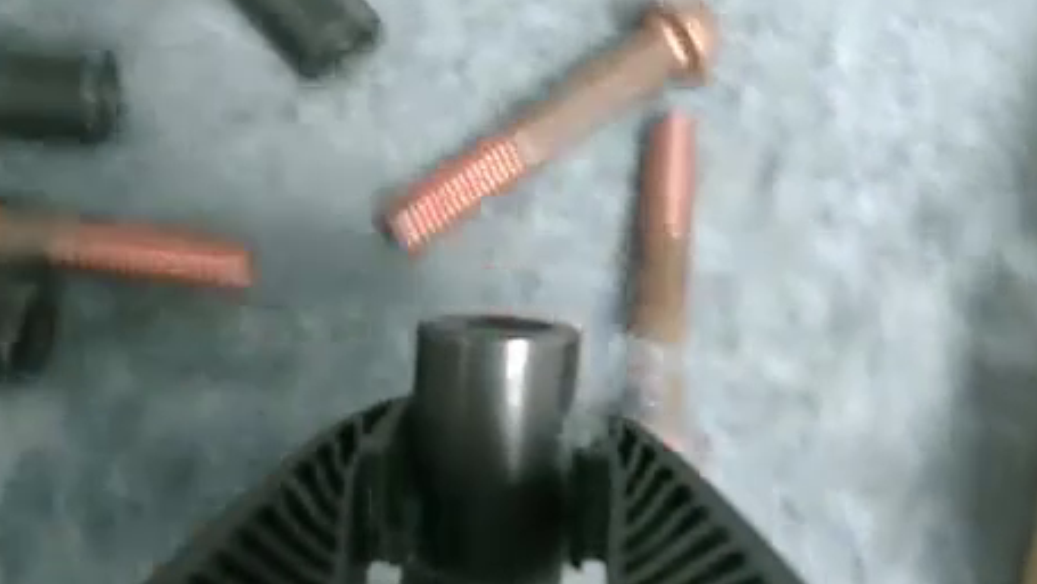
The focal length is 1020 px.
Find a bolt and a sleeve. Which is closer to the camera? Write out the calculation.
Bolt: at (550, 122), depth ≈ 18.4 cm
Sleeve: at (493, 370), depth ≈ 10.6 cm
Compare the depths: 10.6 < 18.4
Answer: sleeve
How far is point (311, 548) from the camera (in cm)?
9.5
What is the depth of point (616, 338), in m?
0.181
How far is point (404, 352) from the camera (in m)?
0.172
